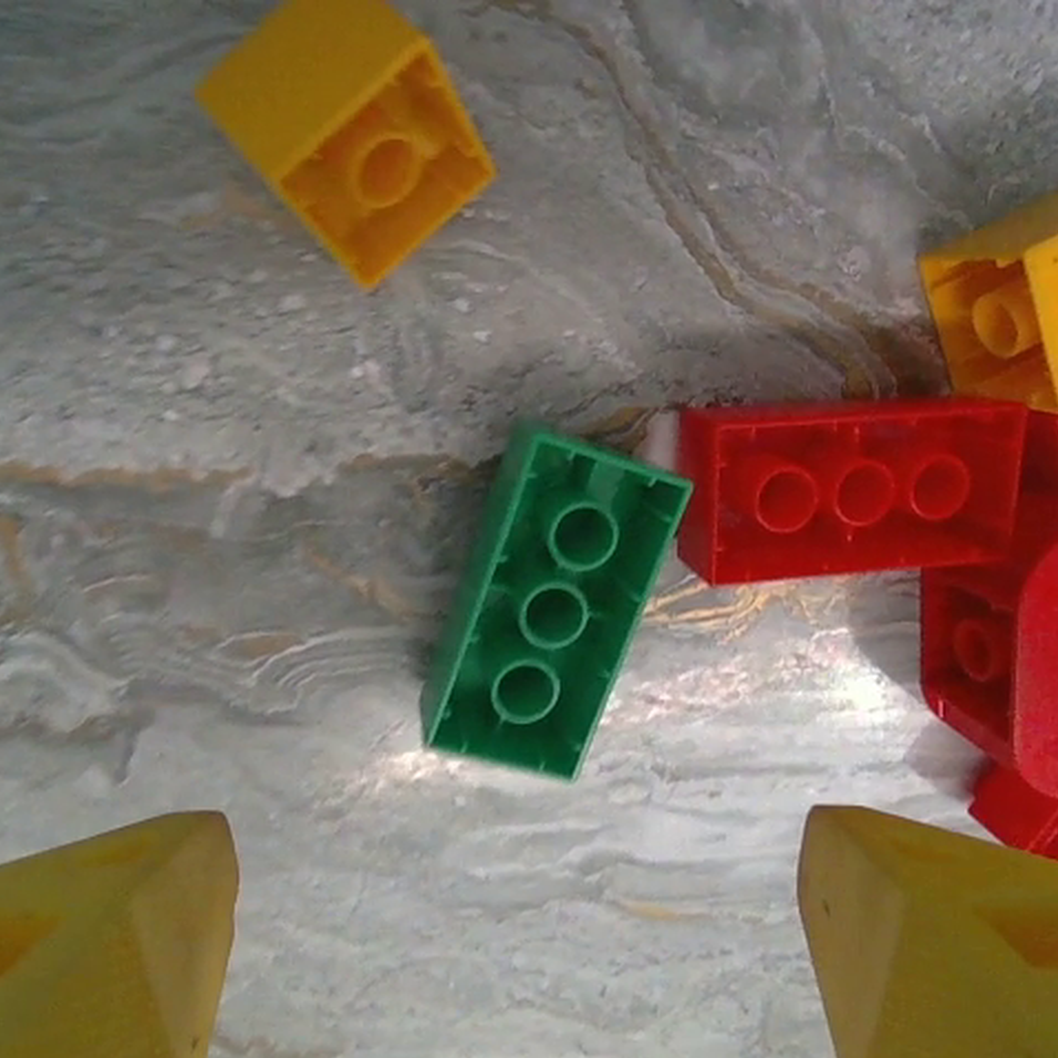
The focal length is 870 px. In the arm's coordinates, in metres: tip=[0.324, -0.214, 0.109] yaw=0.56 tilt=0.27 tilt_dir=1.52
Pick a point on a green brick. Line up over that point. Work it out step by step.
Green brick: at (556, 603)
Spot straight below the gripper: (451, 633)
Offset right in the image ≈ 0.020 m
Offset up in the image ≈ 0.004 m
Image right, in the arm's axes = (cos(yaw), sin(yaw)) = (cos(0.56), sin(0.56)) = (0.847, 0.531)
Image up, in the arm's axes = (-sin(yaw), cos(yaw)) = (-0.531, 0.847)
Move = offset right × image right + offset up × image up = 0.020 × (0.847, 0.531) + 0.004 × (-0.531, 0.847) = (0.015, 0.014) m
New position = tip + move = (0.324, -0.214) + (0.015, 0.014) = (0.339, -0.200) m
Distance to move = √(0.015² + 0.014²) = 0.021 m
Lined up already (within 0.02 m)? 0.021 ≥ 0.02, so no
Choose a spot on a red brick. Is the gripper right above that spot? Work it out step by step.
Red brick: at (851, 488)
Spot straight below the gripper: (451, 633)
Offset right in the image ≈ 0.078 m
Offset up in the image ≈ 0.025 m
Image right, in the arm's axes = (cos(yaw), sin(yaw)) = (cos(0.56), sin(0.56)) = (0.847, 0.531)
Image up, in the arm's axes = (-sin(yaw), cos(yaw)) = (-0.531, 0.847)
Move = offset right × image right + offset up × image up = 0.078 × (0.847, 0.531) + 0.025 × (-0.531, 0.847) = (0.053, 0.063) m
New position = tip + move = (0.324, -0.214) + (0.053, 0.063) = (0.377, -0.151) m
Distance to move = √(0.053² + 0.063²) = 0.082 m
Lined up (within 0.02 m)? 0.082 ≥ 0.02, so no
